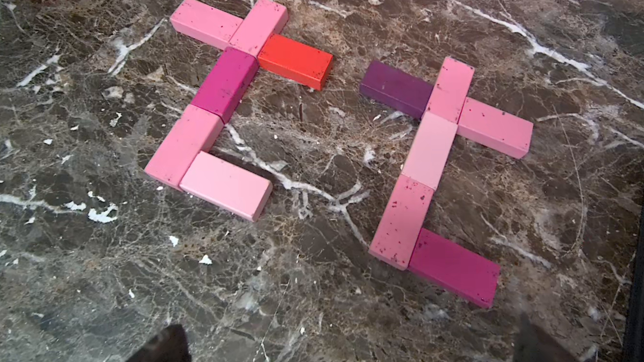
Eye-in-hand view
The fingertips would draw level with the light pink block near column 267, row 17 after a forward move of 26 centimetres.
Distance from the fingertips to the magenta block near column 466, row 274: 16 centimetres.
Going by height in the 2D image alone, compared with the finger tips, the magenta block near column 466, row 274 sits higher.
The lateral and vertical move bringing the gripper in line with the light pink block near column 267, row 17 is 8 centimetres left and 6 centimetres up.
